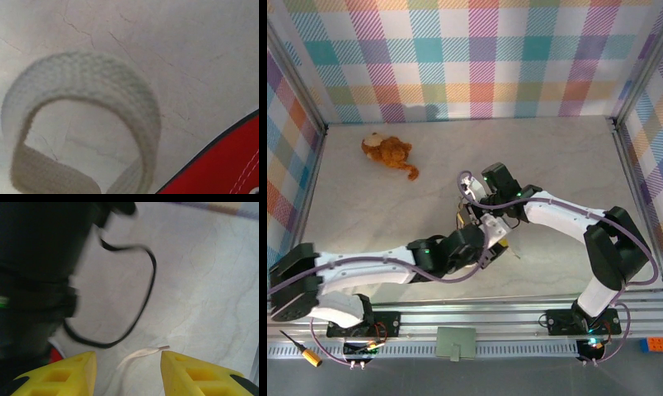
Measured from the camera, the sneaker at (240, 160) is 15.9 centimetres away.
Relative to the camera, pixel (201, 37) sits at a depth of 21.5 centimetres.
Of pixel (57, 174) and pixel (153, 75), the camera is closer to pixel (57, 174).
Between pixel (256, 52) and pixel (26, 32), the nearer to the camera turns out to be pixel (256, 52).
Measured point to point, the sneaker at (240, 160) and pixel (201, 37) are 9.1 centimetres apart.
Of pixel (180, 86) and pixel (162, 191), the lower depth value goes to pixel (162, 191).
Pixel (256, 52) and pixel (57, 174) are 16.6 centimetres apart.
